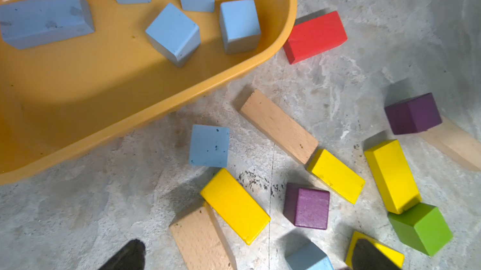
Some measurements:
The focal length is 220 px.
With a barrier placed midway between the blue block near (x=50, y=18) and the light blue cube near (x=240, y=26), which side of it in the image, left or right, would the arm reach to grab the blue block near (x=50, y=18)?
left
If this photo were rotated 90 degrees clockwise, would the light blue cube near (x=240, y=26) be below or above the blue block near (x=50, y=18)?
below
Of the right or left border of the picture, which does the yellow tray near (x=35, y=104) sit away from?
right
